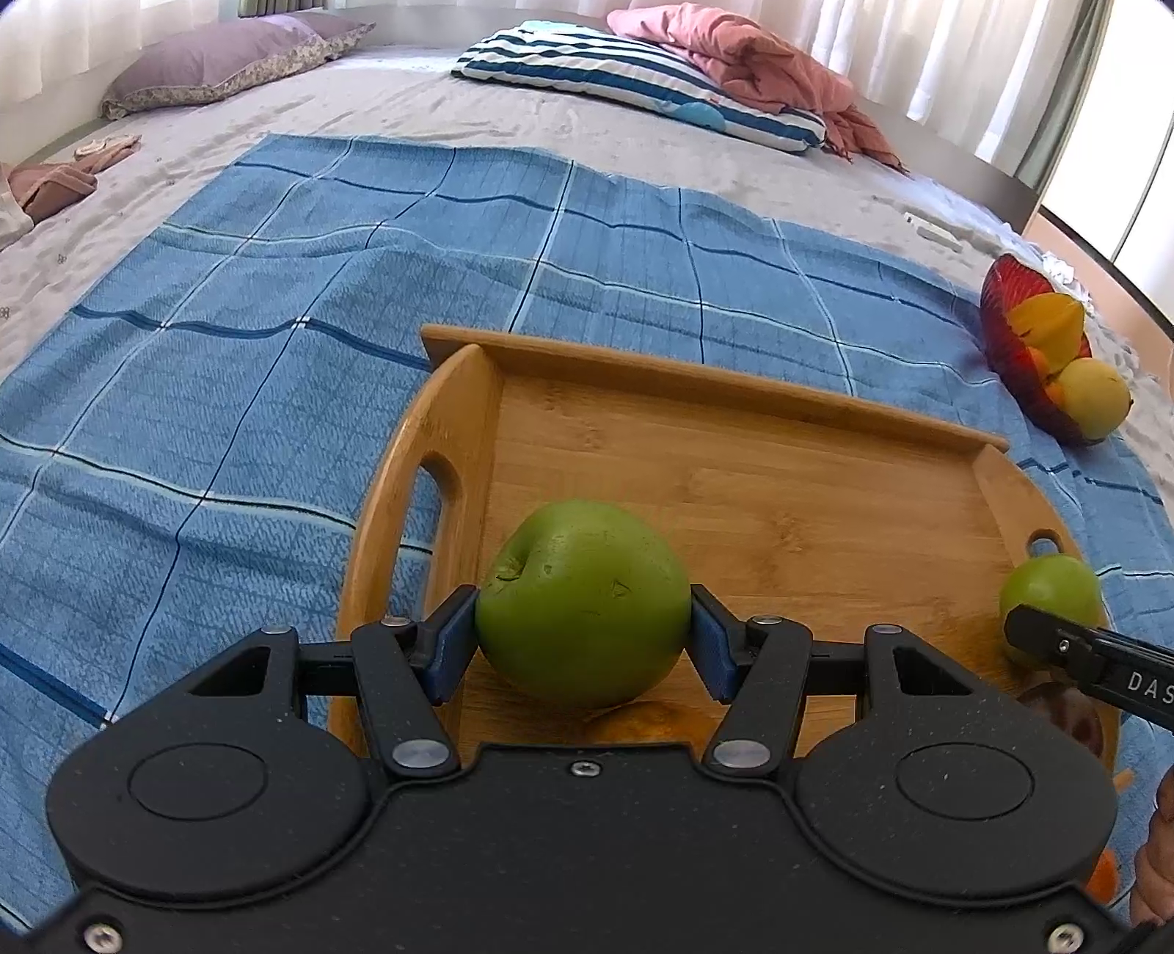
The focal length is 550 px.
will need to grip the green apple at column 584, row 602, how wide is it
Use cm. A rough figure will do.
Measured across, the green apple at column 584, row 602 comes to 5 centimetres.

the depth at the green apple at column 584, row 602? Use cm. A rough figure will do.
The camera's distance to the green apple at column 584, row 602 comes out to 12 centimetres.

